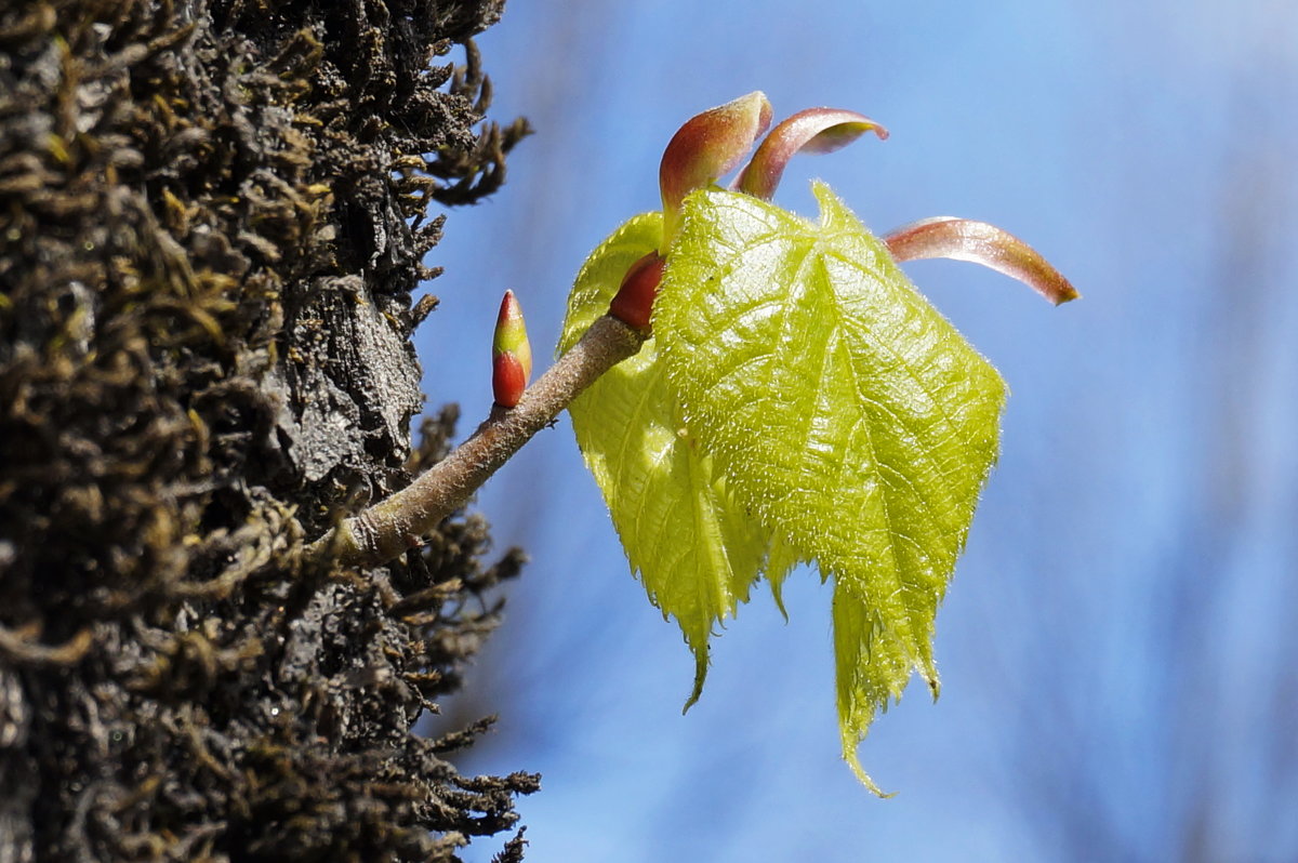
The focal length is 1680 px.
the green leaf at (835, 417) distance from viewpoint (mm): 107
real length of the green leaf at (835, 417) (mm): 34
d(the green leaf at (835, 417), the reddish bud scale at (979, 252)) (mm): 18
